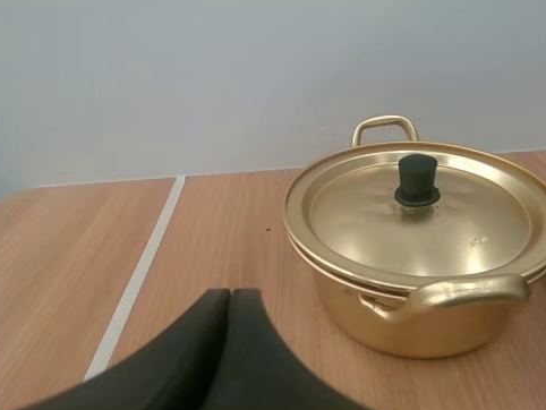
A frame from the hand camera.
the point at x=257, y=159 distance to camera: 49.4 centimetres.
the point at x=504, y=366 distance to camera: 25.2 centimetres.
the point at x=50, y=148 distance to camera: 49.8 centimetres.
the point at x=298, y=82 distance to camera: 44.5 centimetres.
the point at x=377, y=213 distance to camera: 26.7 centimetres.
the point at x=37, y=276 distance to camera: 37.8 centimetres.
